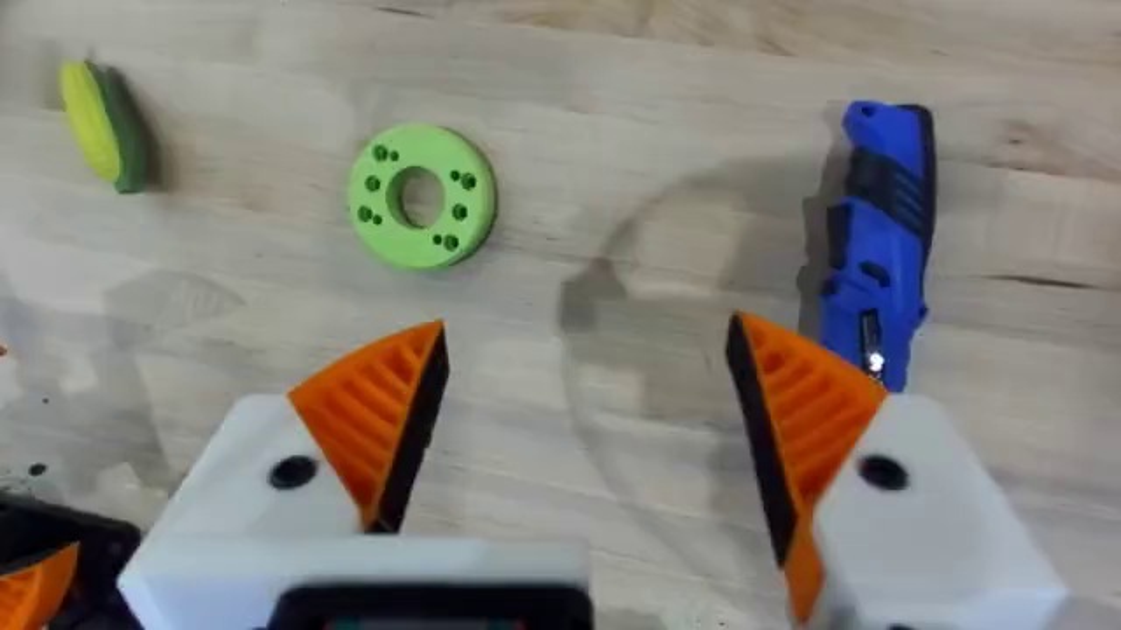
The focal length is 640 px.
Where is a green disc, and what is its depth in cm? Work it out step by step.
Pixel: (410, 147)
Edges: (349, 196), (494, 196)
Size in pixels = 494 − 349 = 145 px
Real size ≈ 9.2 cm
Distance from the camera = focal length × real size / size in pixels = 640 × 9.2 / 145 = 40.6 cm
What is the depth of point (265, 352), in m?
0.440
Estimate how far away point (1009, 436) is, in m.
0.376
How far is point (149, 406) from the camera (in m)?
0.459
